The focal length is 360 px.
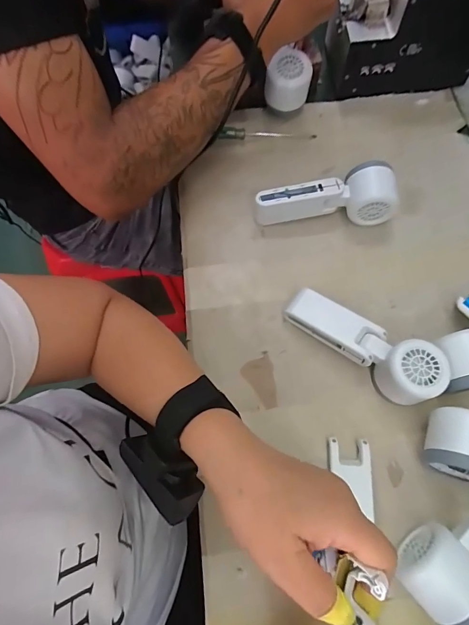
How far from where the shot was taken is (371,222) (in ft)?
1.443

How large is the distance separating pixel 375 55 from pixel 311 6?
12.7 centimetres

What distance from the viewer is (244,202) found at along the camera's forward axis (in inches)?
17.56

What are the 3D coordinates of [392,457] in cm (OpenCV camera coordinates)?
(15.5, 14.3, 35.1)

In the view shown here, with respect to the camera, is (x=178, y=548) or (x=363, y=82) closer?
(x=178, y=548)

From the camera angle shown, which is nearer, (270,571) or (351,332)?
(270,571)

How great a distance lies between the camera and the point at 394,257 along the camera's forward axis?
0.435 m

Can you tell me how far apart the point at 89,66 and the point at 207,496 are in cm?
40.7

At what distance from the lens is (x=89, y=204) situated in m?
0.399

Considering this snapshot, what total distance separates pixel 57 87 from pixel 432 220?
1.403ft

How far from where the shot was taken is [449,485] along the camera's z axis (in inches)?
13.40

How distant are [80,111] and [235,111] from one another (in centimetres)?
25.3

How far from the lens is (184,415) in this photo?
25.3cm

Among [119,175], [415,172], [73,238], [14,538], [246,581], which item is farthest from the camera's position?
[73,238]

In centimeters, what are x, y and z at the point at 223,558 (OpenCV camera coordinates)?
(-1.0, 22.7, 32.9)

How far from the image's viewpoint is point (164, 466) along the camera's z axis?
25.6 centimetres

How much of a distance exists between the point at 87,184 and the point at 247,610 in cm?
43.0

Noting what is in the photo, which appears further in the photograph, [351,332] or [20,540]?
[351,332]

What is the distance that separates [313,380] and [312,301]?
0.086 m

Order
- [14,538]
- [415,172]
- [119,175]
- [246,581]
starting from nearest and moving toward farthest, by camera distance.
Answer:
[14,538]
[246,581]
[119,175]
[415,172]

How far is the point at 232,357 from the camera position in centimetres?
39.6

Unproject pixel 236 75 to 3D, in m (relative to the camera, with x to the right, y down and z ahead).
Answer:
(0.002, -0.250, 0.384)

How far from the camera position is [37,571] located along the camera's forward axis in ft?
0.657
